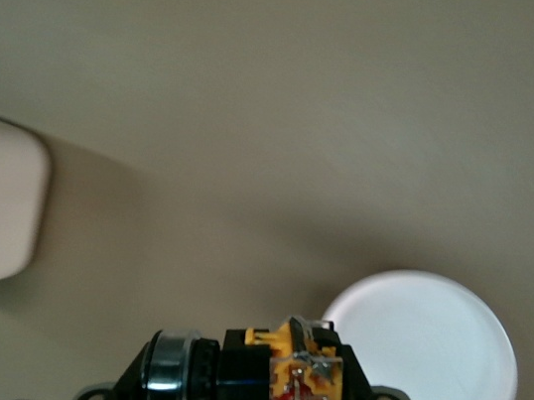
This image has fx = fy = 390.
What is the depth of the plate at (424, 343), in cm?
34.7
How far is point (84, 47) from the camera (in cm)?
45.6
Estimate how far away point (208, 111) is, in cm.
42.0
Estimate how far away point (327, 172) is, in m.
0.39
